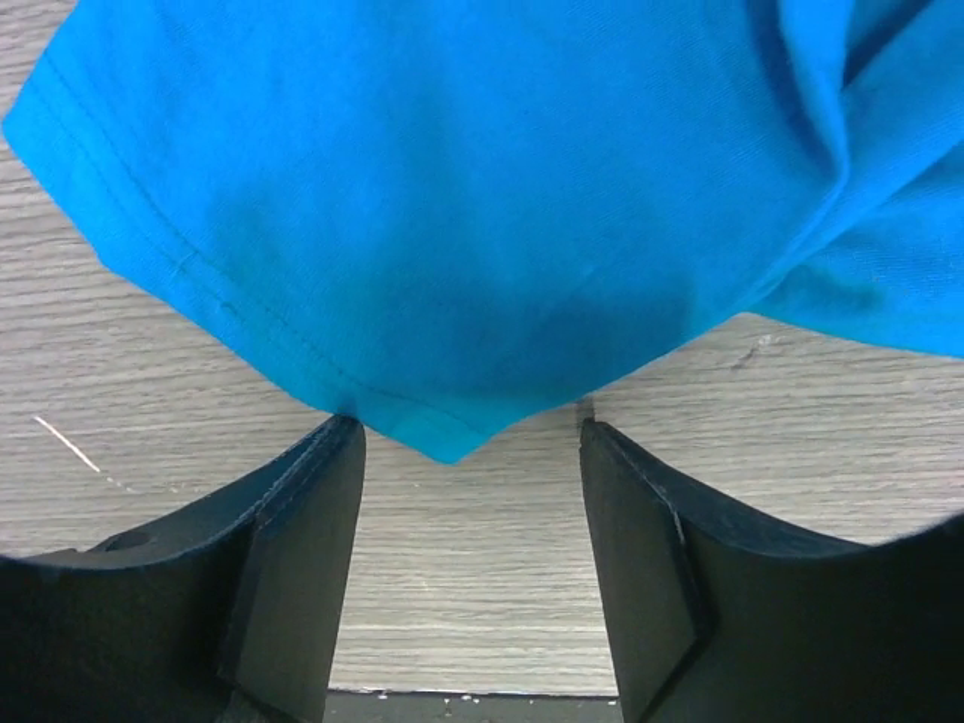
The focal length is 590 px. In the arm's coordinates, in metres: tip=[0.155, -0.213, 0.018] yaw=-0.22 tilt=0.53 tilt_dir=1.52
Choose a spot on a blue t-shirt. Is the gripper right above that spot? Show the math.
Blue t-shirt: at (452, 196)
Going straight down, the gripper lands at: (470, 437)
Offset right in the picture ≈ -0.003 m
Offset up in the picture ≈ 0.059 m
Picture right, in the arm's axes = (cos(yaw), sin(yaw)) = (cos(-0.22), sin(-0.22)) = (0.976, -0.218)
Picture up, in the arm's axes = (-sin(yaw), cos(yaw)) = (0.218, 0.976)
Move = offset right × picture right + offset up × picture up = -0.003 × (0.976, -0.218) + 0.059 × (0.218, 0.976) = (0.010, 0.058) m
New position = tip + move = (0.155, -0.213) + (0.010, 0.058) = (0.165, -0.155) m
Distance to move = √(0.010² + 0.058²) = 0.059 m
Lined up (within 0.02 m)? 0.059 ≥ 0.02, so no
